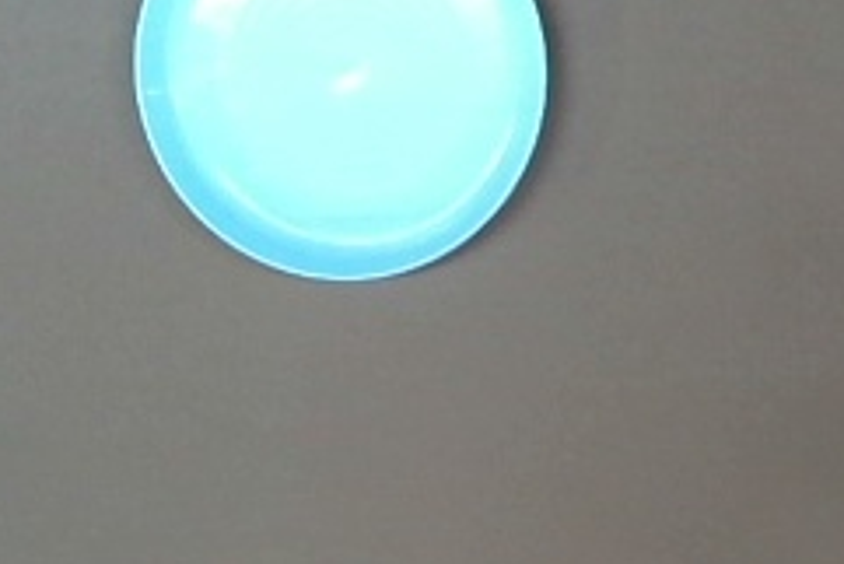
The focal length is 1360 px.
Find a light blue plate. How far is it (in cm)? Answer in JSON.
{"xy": [341, 64], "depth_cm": 61.5}
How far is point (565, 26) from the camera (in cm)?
61.0
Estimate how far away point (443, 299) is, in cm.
63.4
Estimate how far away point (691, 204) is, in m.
0.621
